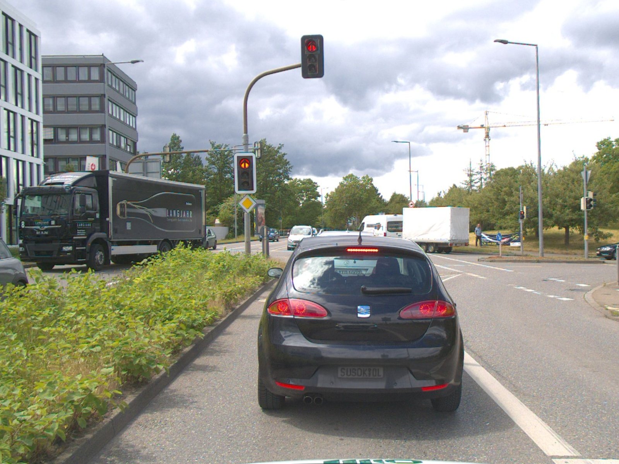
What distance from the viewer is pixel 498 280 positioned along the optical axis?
62.3 feet

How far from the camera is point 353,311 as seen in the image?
4.77 metres

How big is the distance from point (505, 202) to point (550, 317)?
150 ft

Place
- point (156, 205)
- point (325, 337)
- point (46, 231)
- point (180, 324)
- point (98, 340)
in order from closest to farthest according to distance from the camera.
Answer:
point (325, 337) < point (98, 340) < point (180, 324) < point (46, 231) < point (156, 205)

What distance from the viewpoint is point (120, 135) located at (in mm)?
78963

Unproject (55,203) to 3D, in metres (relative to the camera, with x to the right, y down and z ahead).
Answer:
(-9.46, -0.99, 23.77)

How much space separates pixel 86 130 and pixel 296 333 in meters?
74.3

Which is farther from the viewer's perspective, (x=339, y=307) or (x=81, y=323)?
(x=81, y=323)

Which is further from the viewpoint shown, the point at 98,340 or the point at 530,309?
the point at 530,309

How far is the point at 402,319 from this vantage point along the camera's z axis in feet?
15.4

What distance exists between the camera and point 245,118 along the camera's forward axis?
1865 centimetres

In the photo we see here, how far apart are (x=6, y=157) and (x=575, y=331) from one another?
48.4 metres

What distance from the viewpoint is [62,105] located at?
7550 centimetres

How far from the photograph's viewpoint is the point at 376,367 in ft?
15.0

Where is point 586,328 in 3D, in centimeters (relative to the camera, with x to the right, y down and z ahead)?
(446, 148, 987)

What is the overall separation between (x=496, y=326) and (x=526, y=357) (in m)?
2.51

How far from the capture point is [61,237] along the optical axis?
2184 cm

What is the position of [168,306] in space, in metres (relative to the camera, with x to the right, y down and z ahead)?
(-1.78, 0.90, 7.98)

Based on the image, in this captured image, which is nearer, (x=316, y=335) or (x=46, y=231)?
(x=316, y=335)

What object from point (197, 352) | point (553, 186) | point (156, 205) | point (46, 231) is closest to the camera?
point (197, 352)

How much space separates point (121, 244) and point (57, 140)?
180 feet

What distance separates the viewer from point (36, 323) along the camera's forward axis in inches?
269

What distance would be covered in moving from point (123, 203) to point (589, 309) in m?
17.6
